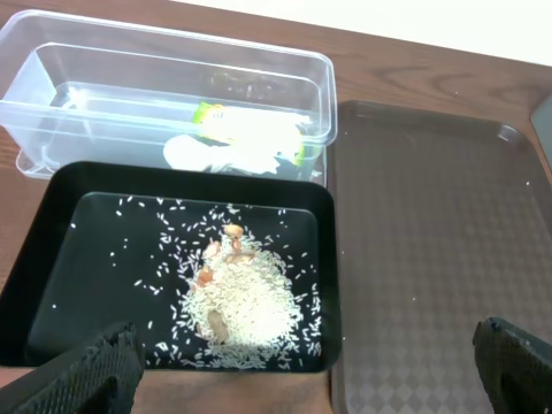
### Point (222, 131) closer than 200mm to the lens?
no

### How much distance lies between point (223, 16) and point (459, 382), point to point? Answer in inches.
23.2in

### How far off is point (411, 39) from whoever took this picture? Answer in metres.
0.613m

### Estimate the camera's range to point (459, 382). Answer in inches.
13.3in

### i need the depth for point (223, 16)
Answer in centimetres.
59.3cm

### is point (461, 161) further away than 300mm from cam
yes

